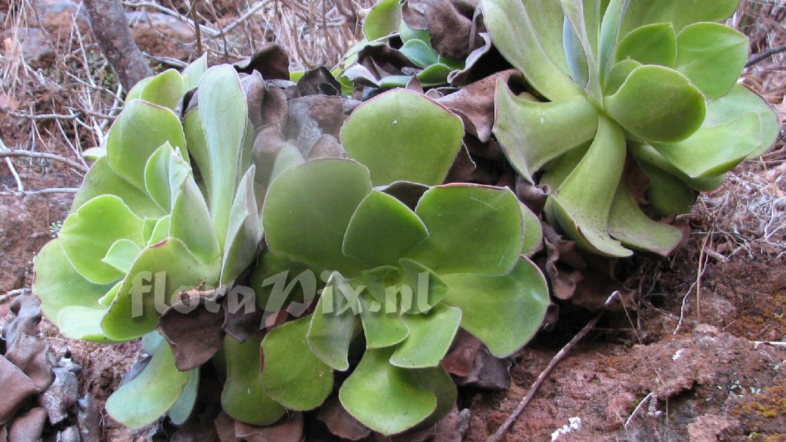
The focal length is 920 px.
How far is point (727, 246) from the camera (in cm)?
58.8
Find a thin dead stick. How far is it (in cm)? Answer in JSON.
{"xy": [541, 379], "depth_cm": 54.8}
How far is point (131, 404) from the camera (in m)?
0.555
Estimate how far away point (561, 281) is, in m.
0.531
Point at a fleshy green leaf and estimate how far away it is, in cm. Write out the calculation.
Pixel: (218, 139)
Edge pixels: (218, 66), (221, 244)
Apparent size = √((221 - 218)² + (244 - 66)²) = 178 px
Real size ≈ 10.3 cm
Distance = focal length · real size / apparent size = 920 · 10.3 / 178 = 53.2 cm
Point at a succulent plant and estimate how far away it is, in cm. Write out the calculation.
Pixel: (296, 282)
Edge pixels: (90, 170), (501, 384)
Apparent size = √((501 - 90)² + (384 - 170)²) = 463 px
Real size ≈ 26.0 cm
Distance = focal length · real size / apparent size = 920 · 26.0 / 463 = 51.7 cm
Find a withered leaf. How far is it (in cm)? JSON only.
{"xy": [443, 13], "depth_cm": 58.5}
